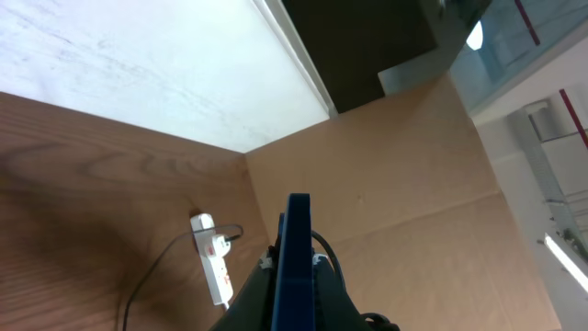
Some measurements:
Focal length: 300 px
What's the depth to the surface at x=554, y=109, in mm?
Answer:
2702
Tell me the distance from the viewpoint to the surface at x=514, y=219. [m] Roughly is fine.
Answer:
0.85
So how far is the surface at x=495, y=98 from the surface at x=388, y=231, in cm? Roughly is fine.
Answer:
233
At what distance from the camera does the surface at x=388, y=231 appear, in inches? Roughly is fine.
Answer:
38
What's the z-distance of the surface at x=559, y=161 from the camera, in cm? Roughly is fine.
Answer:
269
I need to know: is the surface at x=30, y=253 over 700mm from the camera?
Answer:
no
